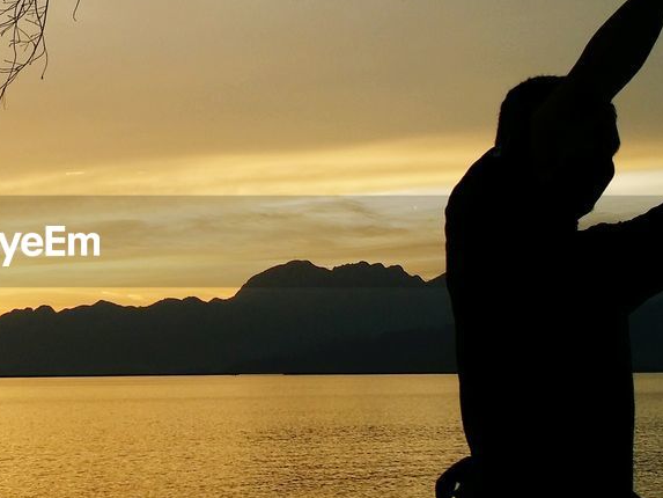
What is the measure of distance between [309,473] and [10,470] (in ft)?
52.6

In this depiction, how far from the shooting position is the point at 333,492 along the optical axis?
4438cm

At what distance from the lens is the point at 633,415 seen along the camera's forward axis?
71.4 inches

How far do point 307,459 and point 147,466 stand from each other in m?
9.80

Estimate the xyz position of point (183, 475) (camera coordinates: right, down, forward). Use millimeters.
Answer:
(-7243, 11081, 53473)

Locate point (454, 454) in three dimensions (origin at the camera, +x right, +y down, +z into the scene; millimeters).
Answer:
(6920, 11869, 65431)

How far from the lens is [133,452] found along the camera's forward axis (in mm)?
70353

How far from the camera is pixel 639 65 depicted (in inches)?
66.8

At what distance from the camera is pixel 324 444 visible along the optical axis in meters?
77.7

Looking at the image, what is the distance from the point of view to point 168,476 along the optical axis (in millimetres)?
52931

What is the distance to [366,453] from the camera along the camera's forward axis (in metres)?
68.1

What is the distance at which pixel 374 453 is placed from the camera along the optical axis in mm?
67896

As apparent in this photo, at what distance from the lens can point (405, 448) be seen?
7131 centimetres

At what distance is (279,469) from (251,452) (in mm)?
14373

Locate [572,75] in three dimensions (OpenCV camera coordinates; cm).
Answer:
(35, -26, 171)
